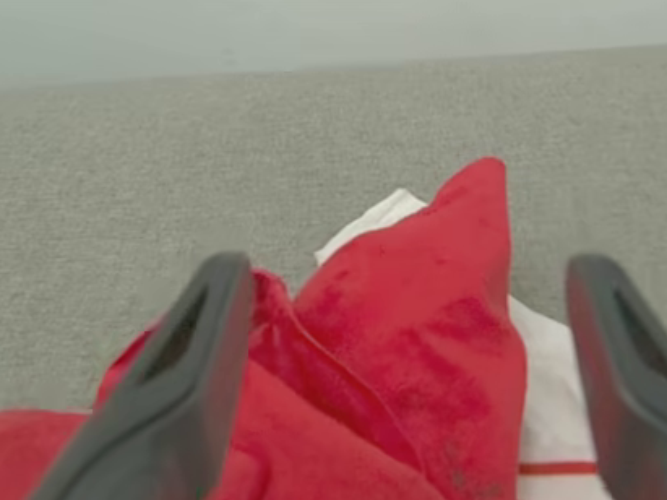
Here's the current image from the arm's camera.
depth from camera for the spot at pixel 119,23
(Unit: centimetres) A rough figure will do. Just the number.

61

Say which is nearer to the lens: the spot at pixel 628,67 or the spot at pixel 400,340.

spot at pixel 400,340

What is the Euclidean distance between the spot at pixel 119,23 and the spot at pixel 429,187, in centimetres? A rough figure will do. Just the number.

37

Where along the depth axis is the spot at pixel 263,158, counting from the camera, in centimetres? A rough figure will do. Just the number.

37

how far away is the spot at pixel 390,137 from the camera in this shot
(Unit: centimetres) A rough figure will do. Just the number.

38

